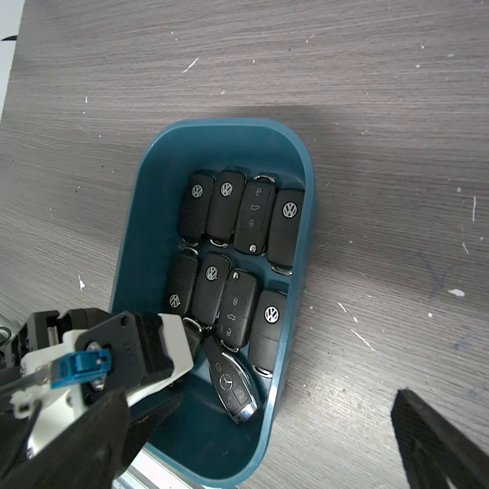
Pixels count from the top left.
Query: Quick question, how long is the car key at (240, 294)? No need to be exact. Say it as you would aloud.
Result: seven centimetres
